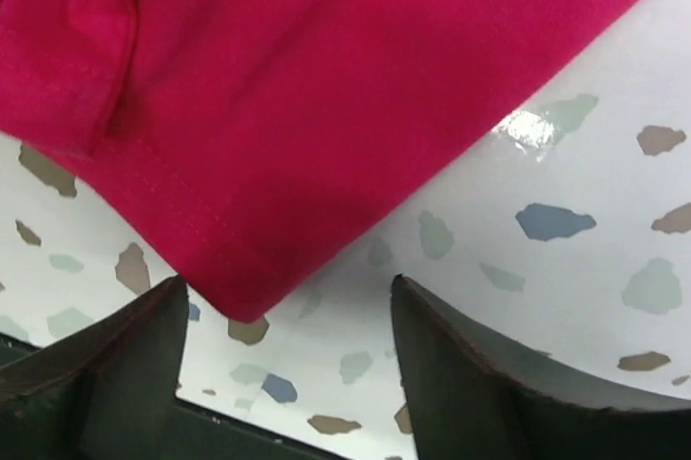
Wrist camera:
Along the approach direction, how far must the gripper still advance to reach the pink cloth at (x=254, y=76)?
The pink cloth lies ahead of the gripper tips, along the gripper axis, by 22 millimetres.
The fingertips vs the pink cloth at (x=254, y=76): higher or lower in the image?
The fingertips are lower in the image.
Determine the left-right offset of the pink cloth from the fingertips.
Seen from the wrist camera, the pink cloth is offset from the fingertips by 8 millimetres left.
